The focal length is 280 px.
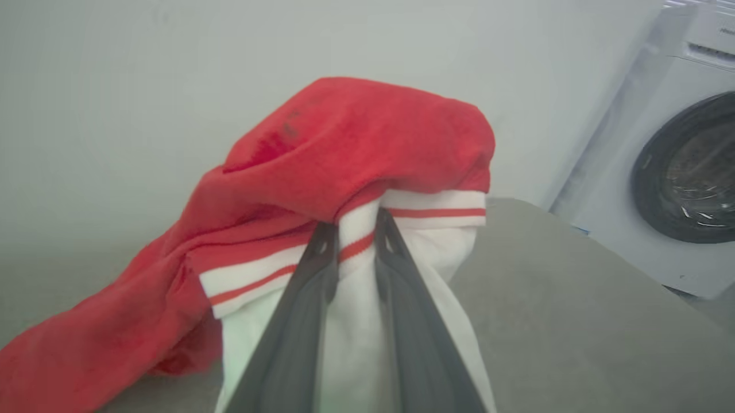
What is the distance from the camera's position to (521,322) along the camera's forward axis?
0.310m

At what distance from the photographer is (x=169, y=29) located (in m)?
0.391

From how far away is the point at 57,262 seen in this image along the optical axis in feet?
0.917

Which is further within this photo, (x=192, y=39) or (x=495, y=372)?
(x=192, y=39)

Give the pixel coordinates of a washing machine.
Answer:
(677,171)

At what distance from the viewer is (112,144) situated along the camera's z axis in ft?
1.412

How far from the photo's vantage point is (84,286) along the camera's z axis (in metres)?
0.259

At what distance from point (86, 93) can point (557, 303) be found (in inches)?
27.83

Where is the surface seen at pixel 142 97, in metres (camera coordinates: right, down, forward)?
(-0.340, -0.153, 0.419)

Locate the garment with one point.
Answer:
[356,144]

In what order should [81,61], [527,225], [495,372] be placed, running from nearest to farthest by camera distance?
[495,372] < [81,61] < [527,225]

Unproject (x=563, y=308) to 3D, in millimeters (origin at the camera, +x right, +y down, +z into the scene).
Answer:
(247, 139, 339)

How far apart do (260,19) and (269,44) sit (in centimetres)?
3.4

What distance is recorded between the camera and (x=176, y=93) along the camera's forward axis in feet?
1.414

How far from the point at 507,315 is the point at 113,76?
617 mm

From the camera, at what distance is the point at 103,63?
37.8 centimetres

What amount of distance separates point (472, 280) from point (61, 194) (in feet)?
2.093

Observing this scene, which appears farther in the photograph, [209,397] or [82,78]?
[82,78]

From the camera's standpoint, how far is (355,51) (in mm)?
445
